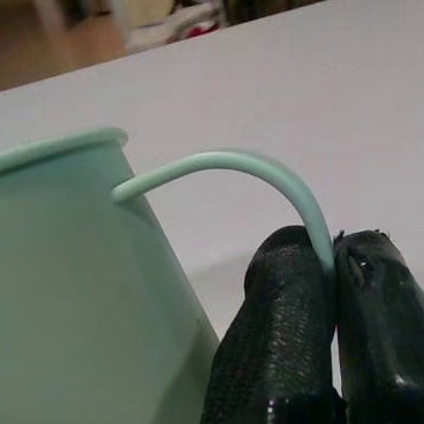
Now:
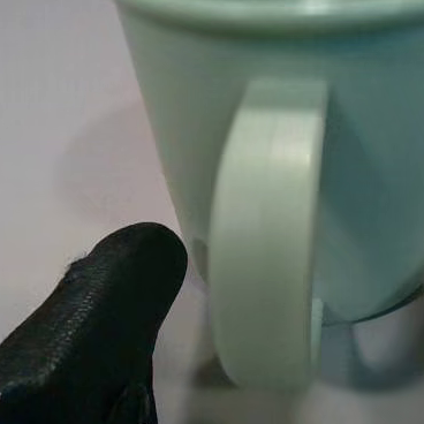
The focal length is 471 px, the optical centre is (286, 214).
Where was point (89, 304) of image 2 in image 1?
on the gripper
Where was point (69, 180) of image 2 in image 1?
out of view
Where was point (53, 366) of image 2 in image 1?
on the gripper
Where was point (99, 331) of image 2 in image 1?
on the gripper
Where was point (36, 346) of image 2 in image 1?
on the gripper
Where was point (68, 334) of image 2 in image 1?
on the gripper
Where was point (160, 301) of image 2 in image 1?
on the gripper
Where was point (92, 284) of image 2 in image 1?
on the gripper
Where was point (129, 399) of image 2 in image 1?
on the gripper
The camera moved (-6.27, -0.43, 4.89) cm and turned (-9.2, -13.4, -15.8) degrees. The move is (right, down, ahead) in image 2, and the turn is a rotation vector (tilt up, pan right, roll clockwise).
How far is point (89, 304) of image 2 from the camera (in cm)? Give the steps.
In image 1: it moves with the camera, so can't triangulate
Depth ≈ 6.6 cm
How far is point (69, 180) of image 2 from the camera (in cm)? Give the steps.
In image 1: out of view, so can't triangulate
Depth ≈ 18.1 cm
